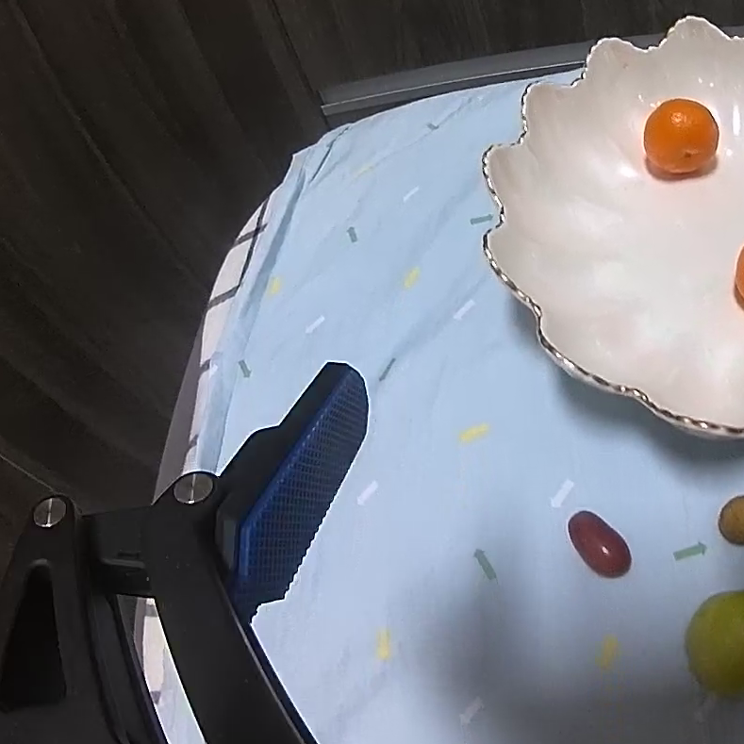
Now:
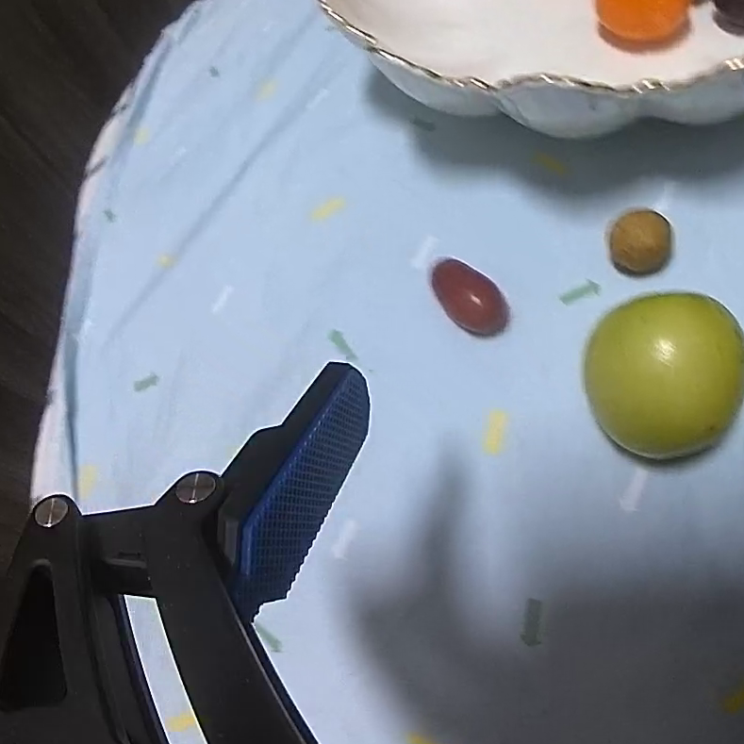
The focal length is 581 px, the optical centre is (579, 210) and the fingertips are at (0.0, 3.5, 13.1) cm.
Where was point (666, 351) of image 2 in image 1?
out of view
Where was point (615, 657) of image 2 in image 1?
out of view
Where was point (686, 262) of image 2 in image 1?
out of view
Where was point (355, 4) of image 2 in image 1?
[511, 240]
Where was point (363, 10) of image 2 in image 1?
[517, 245]
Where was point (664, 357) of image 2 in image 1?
out of view
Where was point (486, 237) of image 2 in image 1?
[616, 488]
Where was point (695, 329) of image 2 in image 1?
out of view
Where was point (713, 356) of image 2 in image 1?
out of view
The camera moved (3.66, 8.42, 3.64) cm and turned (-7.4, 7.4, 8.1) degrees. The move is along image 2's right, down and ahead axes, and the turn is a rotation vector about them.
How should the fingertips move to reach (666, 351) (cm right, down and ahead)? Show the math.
Same point in image 1: out of view, so can't triangulate
Depth: about 14.7 cm
Right of the camera: about 2.3 cm
Down from the camera: about 3.7 cm
Offset = (right, down, depth) - fingertips = (2.3, 3.7, 14.7) - (0.0, 3.5, 13.1) = (2.3, 0.2, 1.6) cm
Between the fingers? no
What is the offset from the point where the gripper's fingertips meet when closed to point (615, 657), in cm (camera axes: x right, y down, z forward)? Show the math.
Same point in image 1: out of view, so can't triangulate
Depth: about 13.1 cm
Right of the camera: about 1.0 cm
Down from the camera: about 12.9 cm
Offset = (right, down, depth) - fingertips = (1.0, 12.9, 13.1) - (0.0, 3.5, 13.1) = (1.0, 9.4, 0.0) cm
Between the fingers? no
